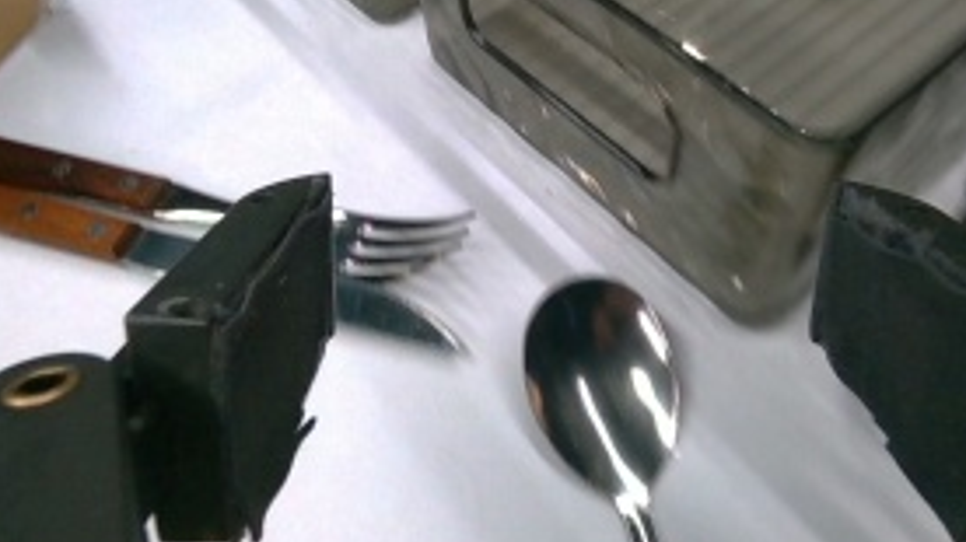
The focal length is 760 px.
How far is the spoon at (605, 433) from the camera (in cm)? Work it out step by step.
Physical size: about 3.1 cm
Edges: (547, 433), (677, 433)
Apparent size = 677 - 547 = 130 px
Depth = focal length * physical size / apparent size = 760 * 3.1 / 130 = 18.1 cm
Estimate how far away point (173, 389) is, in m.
0.066
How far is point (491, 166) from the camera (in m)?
0.239
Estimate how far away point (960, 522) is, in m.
0.072
